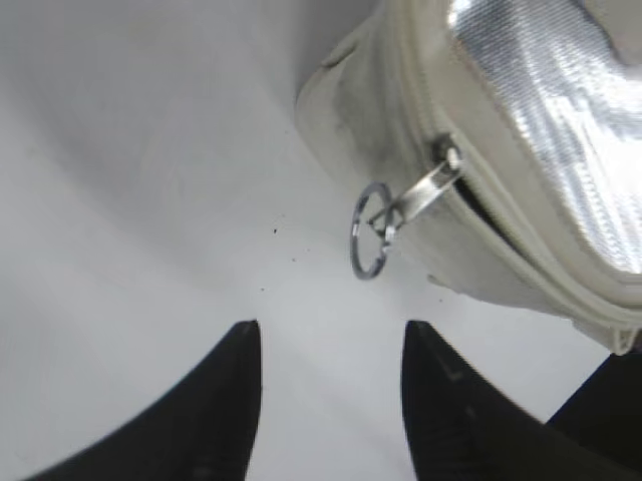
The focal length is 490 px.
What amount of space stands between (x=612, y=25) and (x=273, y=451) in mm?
252

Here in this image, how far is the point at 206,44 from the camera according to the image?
0.247 metres

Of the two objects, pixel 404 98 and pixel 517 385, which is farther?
pixel 517 385

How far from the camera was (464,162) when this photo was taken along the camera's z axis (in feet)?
0.434

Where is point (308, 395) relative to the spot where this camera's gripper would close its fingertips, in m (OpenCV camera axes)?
(-0.010, 0.061, 0.158)

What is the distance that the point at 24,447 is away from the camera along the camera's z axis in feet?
0.805

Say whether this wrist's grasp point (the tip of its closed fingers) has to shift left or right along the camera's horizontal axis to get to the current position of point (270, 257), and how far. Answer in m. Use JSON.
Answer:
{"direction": "left", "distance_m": 0.030}

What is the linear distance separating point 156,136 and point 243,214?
0.189 feet

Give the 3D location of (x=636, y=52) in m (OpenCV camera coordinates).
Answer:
(0.091, -0.050, 0.144)

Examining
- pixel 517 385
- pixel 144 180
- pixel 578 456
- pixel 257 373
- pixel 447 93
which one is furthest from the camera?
pixel 517 385

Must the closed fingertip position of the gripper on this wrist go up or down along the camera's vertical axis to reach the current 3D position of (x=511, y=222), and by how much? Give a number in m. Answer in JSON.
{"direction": "up", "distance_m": 0.036}

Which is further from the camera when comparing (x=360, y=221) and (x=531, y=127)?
(x=360, y=221)

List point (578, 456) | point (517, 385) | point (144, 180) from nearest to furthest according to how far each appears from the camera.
point (578, 456), point (144, 180), point (517, 385)

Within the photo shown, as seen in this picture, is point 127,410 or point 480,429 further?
point 127,410

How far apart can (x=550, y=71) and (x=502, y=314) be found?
195 mm

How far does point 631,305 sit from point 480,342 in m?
0.157

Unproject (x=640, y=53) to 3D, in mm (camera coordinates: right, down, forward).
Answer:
(93, -50, 144)

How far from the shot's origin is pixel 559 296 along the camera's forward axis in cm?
14.3

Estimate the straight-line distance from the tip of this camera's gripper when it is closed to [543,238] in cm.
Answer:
7.1

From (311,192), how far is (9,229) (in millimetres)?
147

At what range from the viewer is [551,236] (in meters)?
0.142

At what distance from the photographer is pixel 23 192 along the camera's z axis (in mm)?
235

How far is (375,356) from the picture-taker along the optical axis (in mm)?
285

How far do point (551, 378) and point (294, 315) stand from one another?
0.564 feet

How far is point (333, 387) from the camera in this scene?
281 mm

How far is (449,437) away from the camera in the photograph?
0.083 m

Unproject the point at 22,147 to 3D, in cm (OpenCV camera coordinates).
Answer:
(-14.0, -3.6, 23.3)
